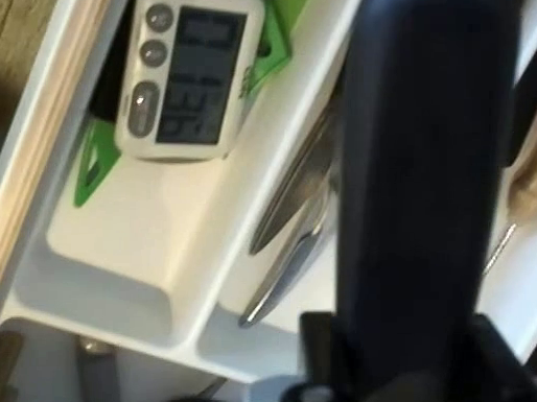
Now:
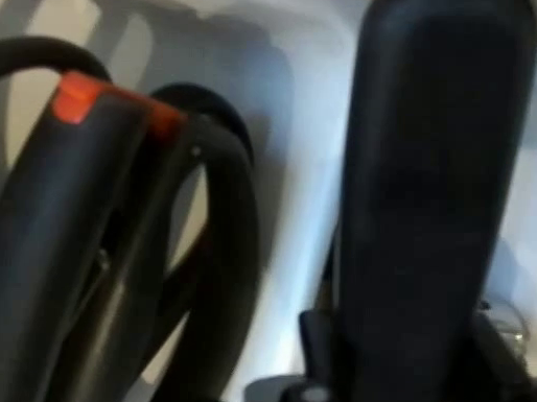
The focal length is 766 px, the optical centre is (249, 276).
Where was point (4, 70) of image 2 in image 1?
out of view
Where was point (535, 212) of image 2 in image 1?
out of view
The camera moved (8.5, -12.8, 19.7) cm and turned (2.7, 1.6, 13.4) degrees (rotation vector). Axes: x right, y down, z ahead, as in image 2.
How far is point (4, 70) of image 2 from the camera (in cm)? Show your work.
Match in image 1: out of view, so can't triangulate
Depth by eye ≈ 14.2 cm
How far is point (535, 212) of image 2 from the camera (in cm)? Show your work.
Match in image 1: out of view, so can't triangulate
Depth by eye ≈ 21.7 cm
